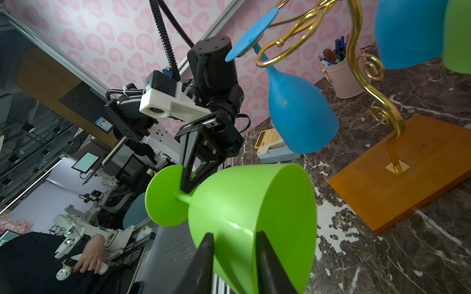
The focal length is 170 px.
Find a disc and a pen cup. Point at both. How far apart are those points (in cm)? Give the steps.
Disc: at (167, 210), depth ≈ 20.6 cm
Pen cup: at (337, 72), depth ≈ 46.1 cm
Offset in the image plane ≈ 46.1 cm
Depth offset = 46.1 − 20.6 = 25.5 cm
Distance = √(offset in the image plane² + depth offset²) = √(46.1² + 25.5²) = 52.7 cm
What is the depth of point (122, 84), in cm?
75.5
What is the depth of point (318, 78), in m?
0.715
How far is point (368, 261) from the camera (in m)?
0.271
